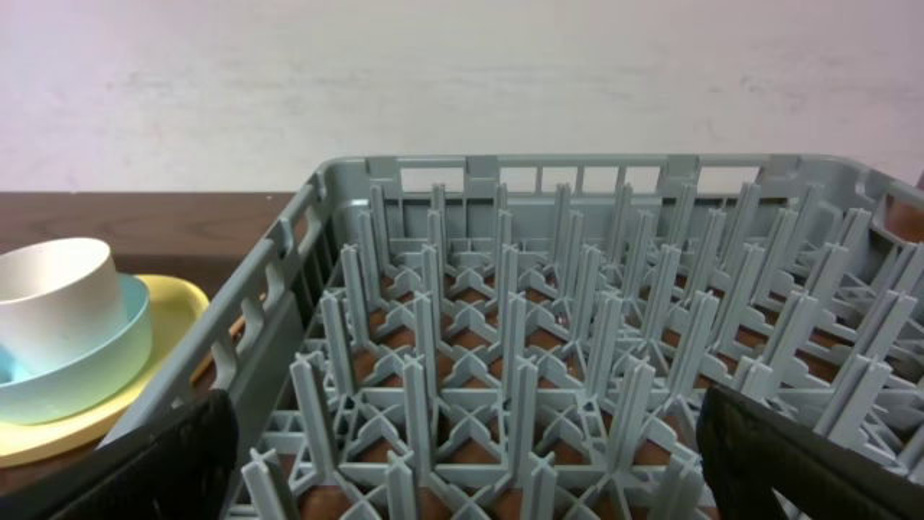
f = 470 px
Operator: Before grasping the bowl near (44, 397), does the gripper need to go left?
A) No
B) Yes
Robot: B) Yes
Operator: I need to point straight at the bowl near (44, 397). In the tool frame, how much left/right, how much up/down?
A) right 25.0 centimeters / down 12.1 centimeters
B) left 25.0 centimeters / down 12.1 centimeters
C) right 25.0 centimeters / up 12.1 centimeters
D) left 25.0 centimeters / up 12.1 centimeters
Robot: B) left 25.0 centimeters / down 12.1 centimeters
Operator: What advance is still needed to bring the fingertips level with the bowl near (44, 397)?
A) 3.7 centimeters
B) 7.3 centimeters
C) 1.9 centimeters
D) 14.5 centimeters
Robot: D) 14.5 centimeters
